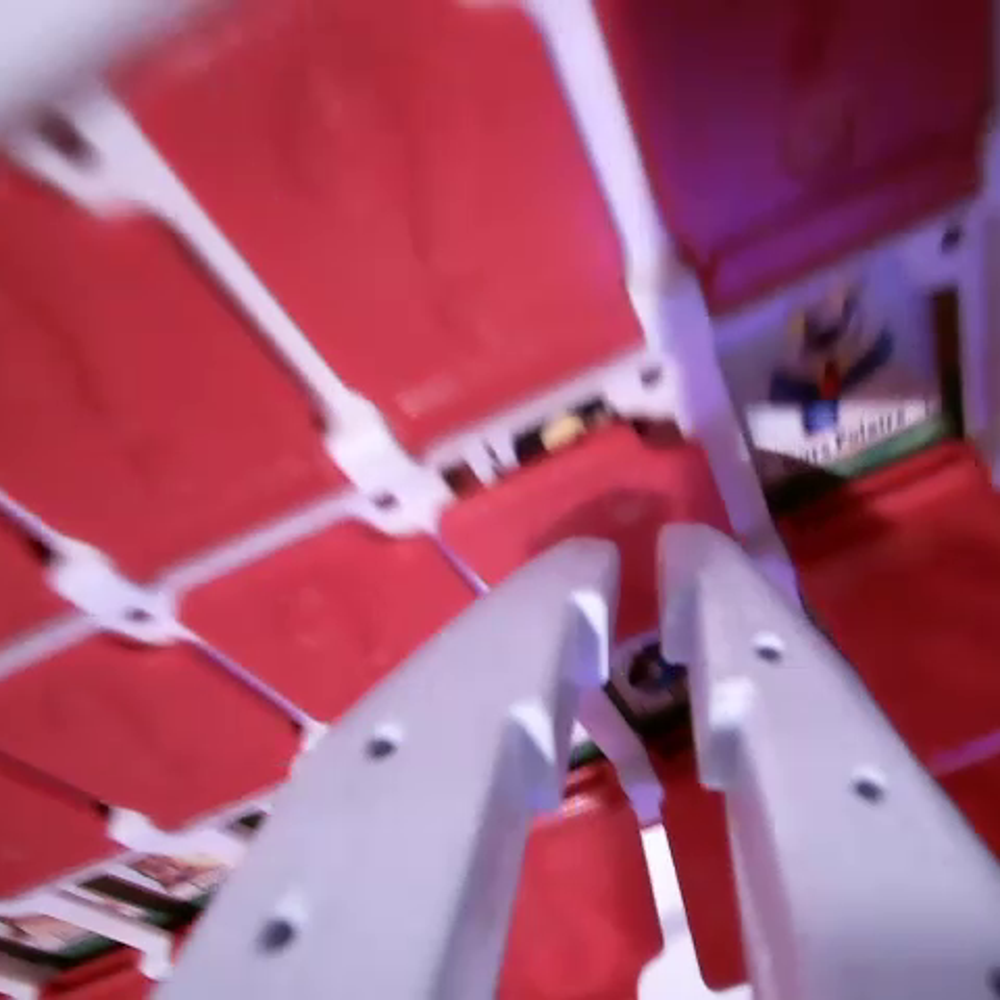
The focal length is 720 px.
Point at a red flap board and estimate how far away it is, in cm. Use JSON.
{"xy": [151, 730], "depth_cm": 8.8}
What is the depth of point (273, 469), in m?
0.069
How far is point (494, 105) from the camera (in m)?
0.053
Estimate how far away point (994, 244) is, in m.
0.067
